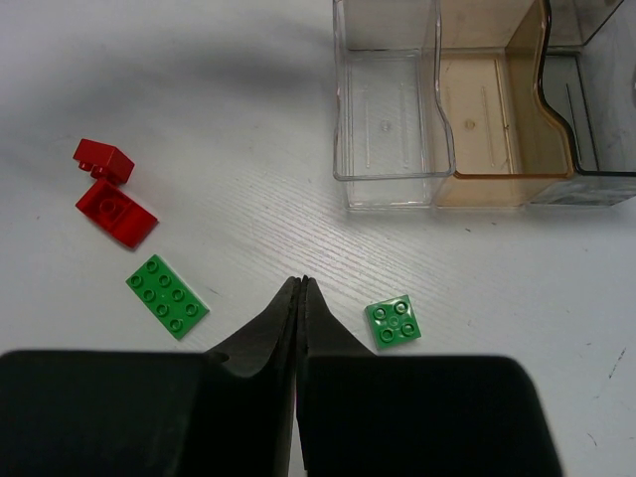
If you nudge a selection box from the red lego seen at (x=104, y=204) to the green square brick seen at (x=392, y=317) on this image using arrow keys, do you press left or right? Right.
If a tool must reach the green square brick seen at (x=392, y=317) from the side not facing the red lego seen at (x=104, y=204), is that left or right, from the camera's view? Right.
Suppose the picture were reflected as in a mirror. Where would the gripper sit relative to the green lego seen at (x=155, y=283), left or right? Left.
